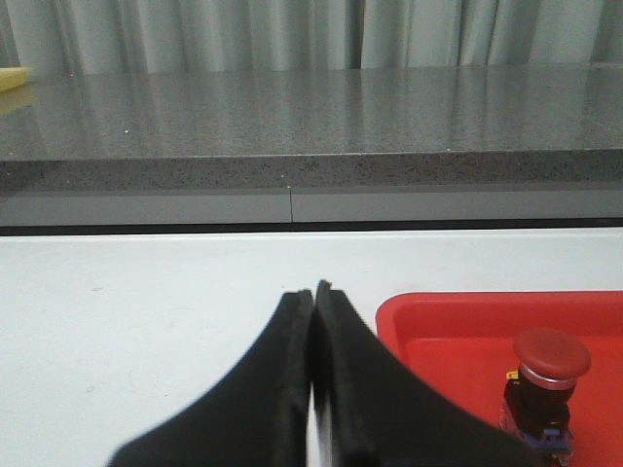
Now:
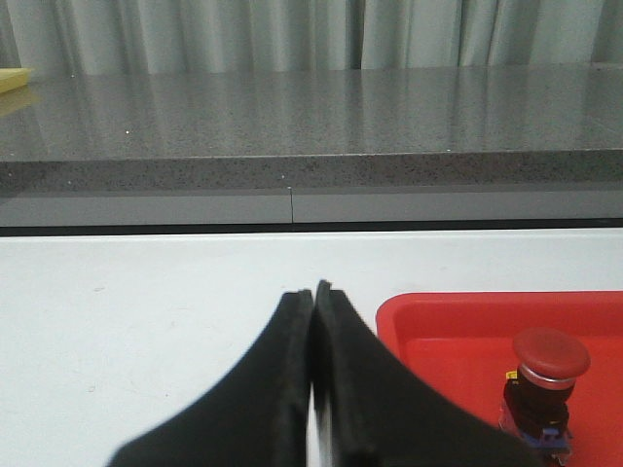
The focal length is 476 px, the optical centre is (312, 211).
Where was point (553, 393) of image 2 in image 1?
[554, 393]
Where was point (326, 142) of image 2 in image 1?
[326, 141]
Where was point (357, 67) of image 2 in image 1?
[357, 67]
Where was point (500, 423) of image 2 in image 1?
[501, 423]
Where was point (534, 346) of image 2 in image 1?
[535, 346]
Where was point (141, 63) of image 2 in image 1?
[140, 62]
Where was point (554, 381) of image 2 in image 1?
[554, 382]
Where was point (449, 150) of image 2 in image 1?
[449, 149]
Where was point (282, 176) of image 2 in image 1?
[282, 176]
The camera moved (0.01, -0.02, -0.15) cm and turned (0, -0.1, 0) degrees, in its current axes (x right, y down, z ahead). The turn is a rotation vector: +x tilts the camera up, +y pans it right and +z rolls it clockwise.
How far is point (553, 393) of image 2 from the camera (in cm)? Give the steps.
In image 1: (554, 393)
Lens distortion: small
Corrected for the turn = (554, 393) rotated by (0, 0.1, 0) degrees = (555, 393)
Disparity in x = 555 - 553 = 2 px, too small to triangulate
Depth by eye ≈ 25.0 cm
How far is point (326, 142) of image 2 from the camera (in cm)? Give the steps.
In image 1: (326, 141)
Lens distortion: small
Corrected for the turn = (326, 141) rotated by (0, 0.1, 0) degrees = (327, 141)
Disparity in x = 327 - 326 = 1 px, too small to triangulate
Depth by eye ≈ 56.7 cm
